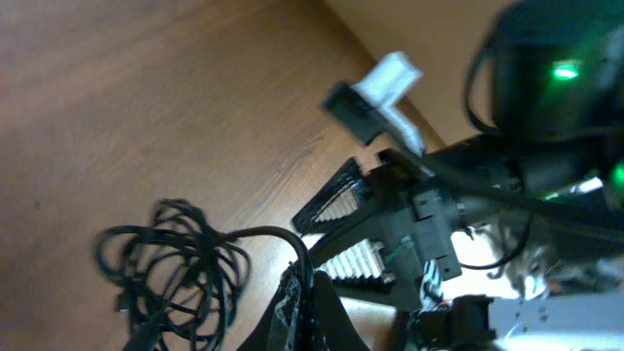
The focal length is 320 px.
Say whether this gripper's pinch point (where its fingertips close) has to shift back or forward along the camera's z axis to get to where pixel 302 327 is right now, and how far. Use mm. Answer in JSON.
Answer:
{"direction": "back", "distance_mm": 30}

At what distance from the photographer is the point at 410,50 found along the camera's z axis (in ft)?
2.625

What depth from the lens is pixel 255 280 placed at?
43.6 centimetres

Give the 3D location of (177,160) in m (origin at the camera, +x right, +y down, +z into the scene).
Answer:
(-0.186, -0.021, 0.434)

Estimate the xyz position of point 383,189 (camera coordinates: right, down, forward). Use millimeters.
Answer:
(41, 8, 182)

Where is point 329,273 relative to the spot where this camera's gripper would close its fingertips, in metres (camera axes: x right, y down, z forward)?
(0.010, 0.024, 0.092)

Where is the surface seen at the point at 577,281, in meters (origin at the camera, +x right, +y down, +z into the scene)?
(0.327, 0.130, 0.386)

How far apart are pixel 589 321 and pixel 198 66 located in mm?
629

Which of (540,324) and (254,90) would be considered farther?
(254,90)

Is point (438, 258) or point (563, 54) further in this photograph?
point (438, 258)

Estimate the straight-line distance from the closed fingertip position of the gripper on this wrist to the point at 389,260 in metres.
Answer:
0.092

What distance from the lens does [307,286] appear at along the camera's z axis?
8.2 centimetres

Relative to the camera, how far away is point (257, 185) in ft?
1.624

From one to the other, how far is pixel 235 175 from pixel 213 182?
0.125 feet

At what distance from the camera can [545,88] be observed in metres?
0.153

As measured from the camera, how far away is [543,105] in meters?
0.160

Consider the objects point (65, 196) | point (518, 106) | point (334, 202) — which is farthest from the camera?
point (65, 196)

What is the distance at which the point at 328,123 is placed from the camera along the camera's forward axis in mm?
650

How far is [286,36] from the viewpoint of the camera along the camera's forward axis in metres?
0.676

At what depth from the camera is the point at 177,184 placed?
0.422 meters

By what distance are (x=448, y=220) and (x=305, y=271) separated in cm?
13.4

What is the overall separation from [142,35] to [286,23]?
320 mm

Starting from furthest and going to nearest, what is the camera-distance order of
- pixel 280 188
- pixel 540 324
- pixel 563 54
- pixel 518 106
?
pixel 280 188 → pixel 540 324 → pixel 518 106 → pixel 563 54

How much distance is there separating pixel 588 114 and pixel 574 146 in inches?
1.33

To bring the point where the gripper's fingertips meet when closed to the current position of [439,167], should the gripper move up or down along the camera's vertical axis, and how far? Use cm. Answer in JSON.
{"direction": "up", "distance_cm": 3.9}

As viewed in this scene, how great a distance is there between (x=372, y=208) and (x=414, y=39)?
737 millimetres

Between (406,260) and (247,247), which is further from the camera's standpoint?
(247,247)
